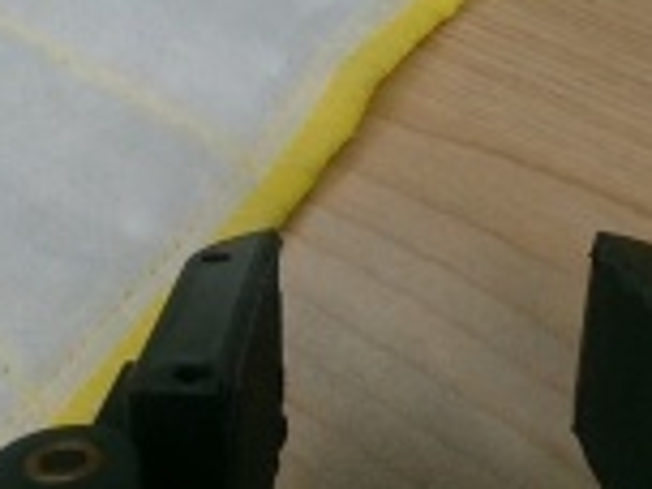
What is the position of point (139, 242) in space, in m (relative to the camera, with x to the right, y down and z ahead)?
(-0.027, 0.000, 0.136)

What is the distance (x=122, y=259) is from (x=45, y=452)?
0.222 ft

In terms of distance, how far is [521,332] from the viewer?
0.13 metres

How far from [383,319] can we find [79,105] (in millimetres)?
62

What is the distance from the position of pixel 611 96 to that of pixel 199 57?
67mm

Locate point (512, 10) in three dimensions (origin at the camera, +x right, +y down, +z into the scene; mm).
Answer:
(32, -40, 161)

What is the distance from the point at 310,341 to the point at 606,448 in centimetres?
5.0

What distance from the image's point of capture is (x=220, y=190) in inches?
5.54

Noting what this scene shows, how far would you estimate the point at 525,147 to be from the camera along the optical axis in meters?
0.14

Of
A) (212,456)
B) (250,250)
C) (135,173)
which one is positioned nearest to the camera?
(212,456)

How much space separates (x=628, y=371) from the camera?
3.29 inches

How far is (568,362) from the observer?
125mm

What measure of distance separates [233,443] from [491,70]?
0.10 meters

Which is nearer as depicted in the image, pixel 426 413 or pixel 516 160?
pixel 426 413

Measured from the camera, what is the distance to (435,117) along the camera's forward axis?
14.9 centimetres

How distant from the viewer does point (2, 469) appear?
6.7 cm

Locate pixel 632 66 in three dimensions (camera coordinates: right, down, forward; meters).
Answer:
(0.051, -0.029, 0.154)

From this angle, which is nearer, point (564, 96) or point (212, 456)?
point (212, 456)

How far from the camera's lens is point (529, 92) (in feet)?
0.50

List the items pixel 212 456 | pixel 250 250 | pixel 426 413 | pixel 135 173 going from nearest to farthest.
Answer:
1. pixel 212 456
2. pixel 250 250
3. pixel 426 413
4. pixel 135 173

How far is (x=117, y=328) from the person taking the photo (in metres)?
0.13

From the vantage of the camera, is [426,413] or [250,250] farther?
[426,413]

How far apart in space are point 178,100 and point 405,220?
0.139ft
